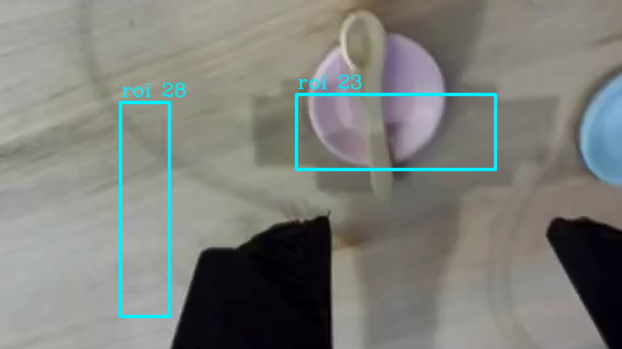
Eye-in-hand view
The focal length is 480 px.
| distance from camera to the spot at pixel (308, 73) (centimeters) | 28.1 |
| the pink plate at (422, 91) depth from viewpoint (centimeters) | 27.6 |
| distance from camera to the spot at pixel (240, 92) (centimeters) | 28.6 |
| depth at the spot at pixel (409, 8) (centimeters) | 26.8 |
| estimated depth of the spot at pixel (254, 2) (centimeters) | 26.7 |
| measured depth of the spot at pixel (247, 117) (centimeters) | 29.1 |
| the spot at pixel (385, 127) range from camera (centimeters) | 28.5 |
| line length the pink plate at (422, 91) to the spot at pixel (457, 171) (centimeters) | 6.3 |
